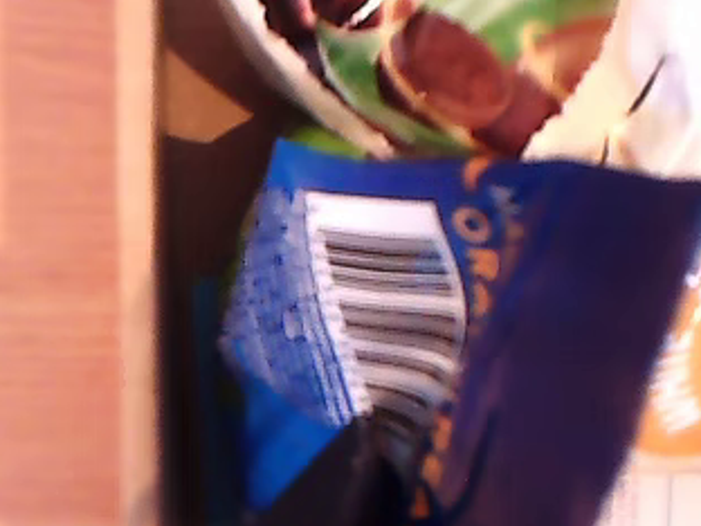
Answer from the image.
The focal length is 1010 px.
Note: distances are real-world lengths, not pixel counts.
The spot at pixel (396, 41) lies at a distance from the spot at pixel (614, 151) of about forty-two millimetres.
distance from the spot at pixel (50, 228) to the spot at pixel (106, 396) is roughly thirty-nine millimetres
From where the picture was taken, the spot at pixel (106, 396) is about two hundred twenty-five millimetres away.
